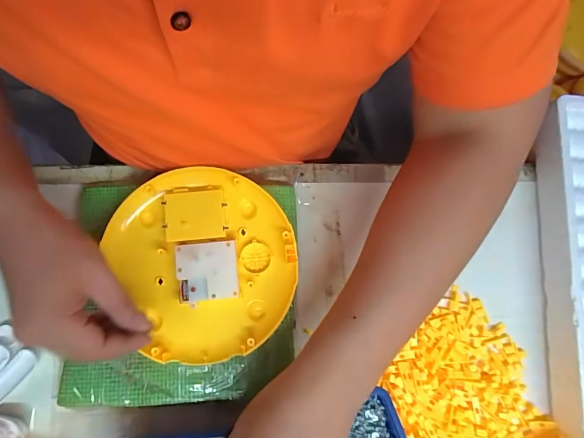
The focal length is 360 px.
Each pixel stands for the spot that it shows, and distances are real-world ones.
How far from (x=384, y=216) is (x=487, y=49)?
13.5cm

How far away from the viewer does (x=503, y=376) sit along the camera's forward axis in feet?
1.257

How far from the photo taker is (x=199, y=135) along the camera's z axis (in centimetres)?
32.0

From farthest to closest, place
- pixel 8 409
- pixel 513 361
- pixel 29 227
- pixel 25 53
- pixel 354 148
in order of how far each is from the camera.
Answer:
pixel 354 148
pixel 513 361
pixel 8 409
pixel 29 227
pixel 25 53

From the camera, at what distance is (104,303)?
0.865 ft

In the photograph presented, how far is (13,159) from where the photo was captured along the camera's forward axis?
0.285 meters

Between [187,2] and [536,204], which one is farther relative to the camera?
[536,204]

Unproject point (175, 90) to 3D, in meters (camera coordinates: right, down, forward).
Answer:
(-0.086, -0.094, 0.260)

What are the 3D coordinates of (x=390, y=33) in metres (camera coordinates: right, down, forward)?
(0.063, -0.121, 0.245)

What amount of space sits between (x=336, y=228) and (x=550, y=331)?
0.777ft

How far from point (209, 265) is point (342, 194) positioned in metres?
0.168

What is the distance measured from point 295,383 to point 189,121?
0.731ft

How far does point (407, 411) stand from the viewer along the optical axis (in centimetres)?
35.7

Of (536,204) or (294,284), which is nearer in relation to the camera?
(294,284)

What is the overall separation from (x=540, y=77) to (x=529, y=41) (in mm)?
26

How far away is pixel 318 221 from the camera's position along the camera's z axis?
40.1 centimetres

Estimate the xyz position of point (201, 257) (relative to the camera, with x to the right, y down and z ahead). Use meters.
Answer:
(-0.086, 0.036, 0.335)

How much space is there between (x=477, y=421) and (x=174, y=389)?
11.47 inches

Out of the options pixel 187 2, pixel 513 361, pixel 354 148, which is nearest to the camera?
pixel 187 2

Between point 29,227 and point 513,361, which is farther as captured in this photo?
point 513,361

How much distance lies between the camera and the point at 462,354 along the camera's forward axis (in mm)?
383

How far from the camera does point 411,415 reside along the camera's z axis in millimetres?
356

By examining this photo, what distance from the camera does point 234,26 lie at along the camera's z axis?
8.42 inches
